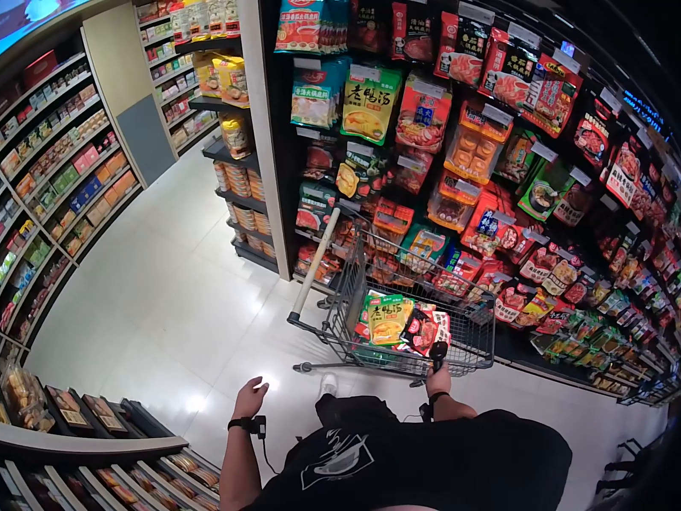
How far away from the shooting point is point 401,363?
3.717 ft

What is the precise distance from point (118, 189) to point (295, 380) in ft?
7.806

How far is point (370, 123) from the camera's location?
0.852 metres

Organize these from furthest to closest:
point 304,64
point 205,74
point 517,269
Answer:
point 517,269 > point 205,74 > point 304,64

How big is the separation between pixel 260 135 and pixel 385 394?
158.7 centimetres

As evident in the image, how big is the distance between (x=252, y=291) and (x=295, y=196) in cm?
80.6

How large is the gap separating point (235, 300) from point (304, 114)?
1.328m

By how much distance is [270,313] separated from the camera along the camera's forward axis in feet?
5.470

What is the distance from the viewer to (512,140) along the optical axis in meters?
0.805

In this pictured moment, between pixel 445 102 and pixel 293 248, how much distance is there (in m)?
1.152

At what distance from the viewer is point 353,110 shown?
2.758 ft

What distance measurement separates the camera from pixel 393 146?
3.384 feet

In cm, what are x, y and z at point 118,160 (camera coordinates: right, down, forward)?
(-203.5, -89.9, 165.5)

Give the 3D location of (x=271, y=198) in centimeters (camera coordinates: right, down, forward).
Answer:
(-31.4, -26.6, 116.4)

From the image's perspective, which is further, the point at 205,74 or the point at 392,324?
the point at 392,324

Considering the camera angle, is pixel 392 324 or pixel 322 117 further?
pixel 392 324

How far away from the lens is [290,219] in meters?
1.343

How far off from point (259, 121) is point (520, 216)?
1144 mm

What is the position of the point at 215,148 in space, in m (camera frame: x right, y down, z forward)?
(-0.615, -0.542, 1.125)

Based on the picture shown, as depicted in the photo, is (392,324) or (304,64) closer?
(304,64)

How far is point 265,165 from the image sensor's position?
101.1cm

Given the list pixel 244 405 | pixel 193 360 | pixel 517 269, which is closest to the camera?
pixel 244 405

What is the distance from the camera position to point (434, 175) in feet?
3.414
